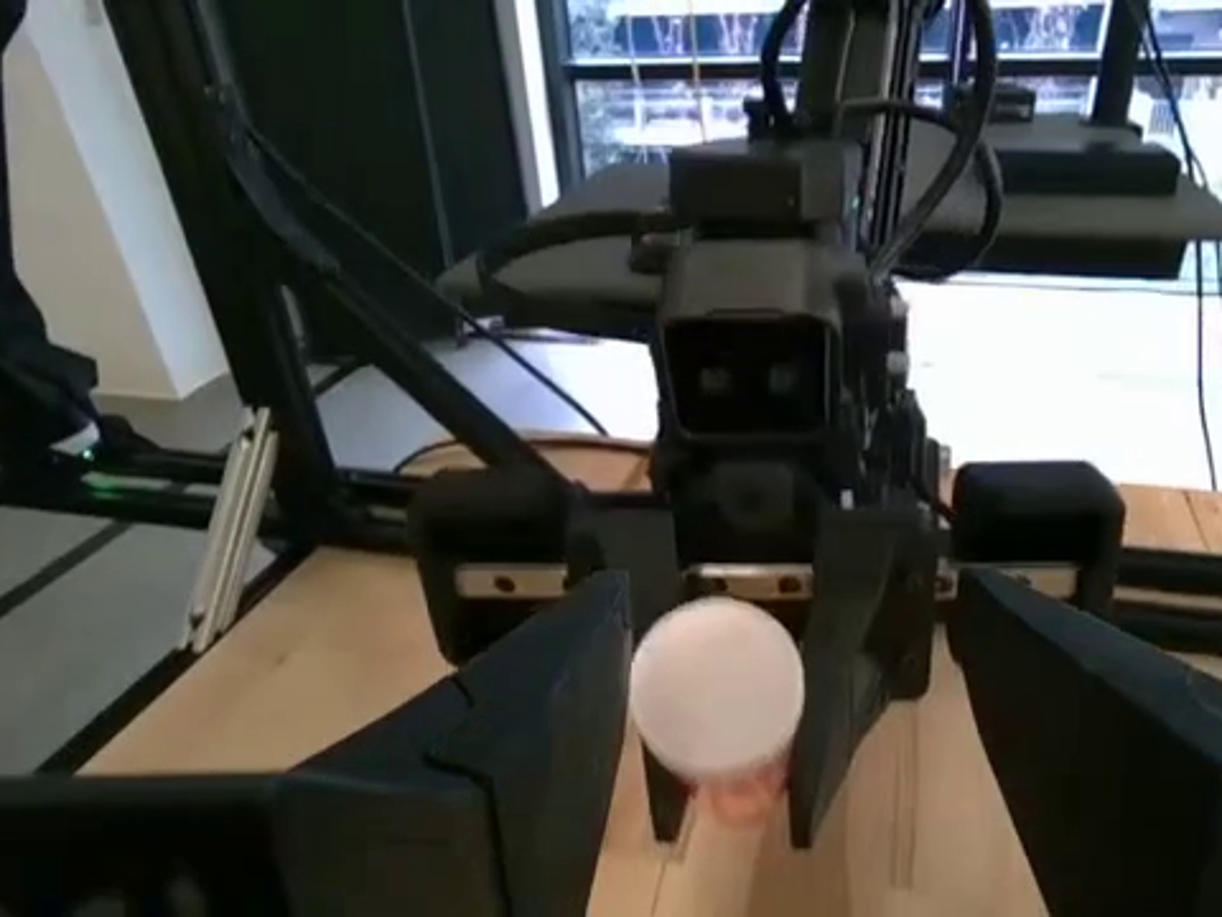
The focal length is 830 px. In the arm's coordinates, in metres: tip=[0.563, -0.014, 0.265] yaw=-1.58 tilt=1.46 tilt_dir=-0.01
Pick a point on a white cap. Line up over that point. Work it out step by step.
White cap: pixel (716, 689)
Going straight down, the gripper lands at: (802, 734)
Offset right in the picture ≈ -0.012 m
Offset up in the picture ≈ 0.005 m
Picture right, in the arm's axes = (cos(yaw), sin(yaw)) = (cos(-1.58), sin(-1.58)) = (-0.009, -1.000)
Picture up, in the arm's axes = (-sin(yaw), cos(yaw)) = (1.000, -0.009)
Move = offset right × picture right + offset up × picture up = -0.012 × (-0.009, -1.000) + 0.005 × (1.000, -0.009) = (0.005, 0.012) m
Goal = tip + move = (0.563, -0.014) + (0.005, 0.012) = (0.568, -0.002) m
Length of the move = √(0.005² + 0.012²) = 0.013 m
Lined up before the move (within 0.02 m)? 0.013 < 0.02, so yes
